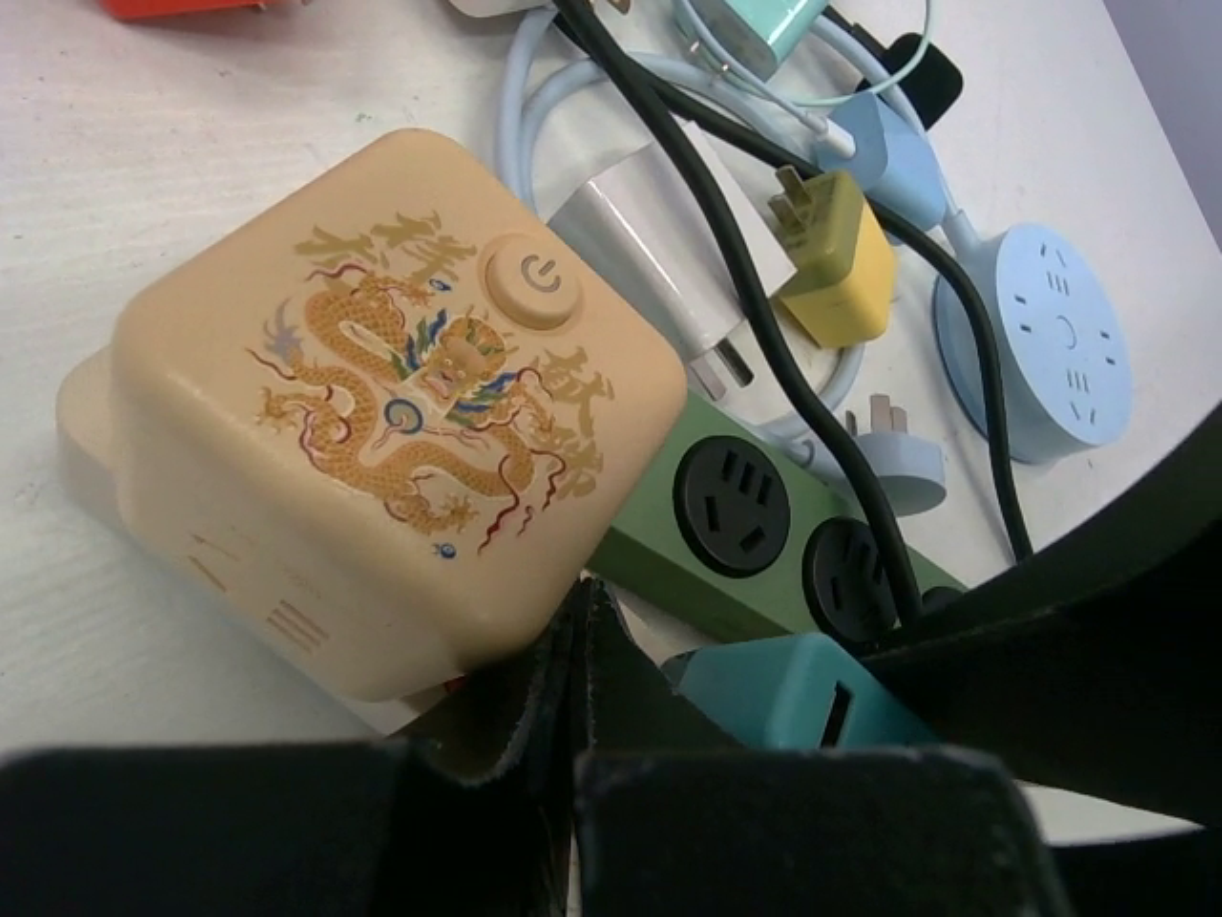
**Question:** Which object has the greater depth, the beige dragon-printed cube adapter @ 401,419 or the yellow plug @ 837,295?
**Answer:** yellow plug

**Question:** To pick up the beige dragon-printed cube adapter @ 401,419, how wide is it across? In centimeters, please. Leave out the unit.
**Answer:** 5.8

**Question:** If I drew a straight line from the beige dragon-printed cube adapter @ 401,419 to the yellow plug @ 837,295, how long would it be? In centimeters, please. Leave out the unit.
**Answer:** 19.6

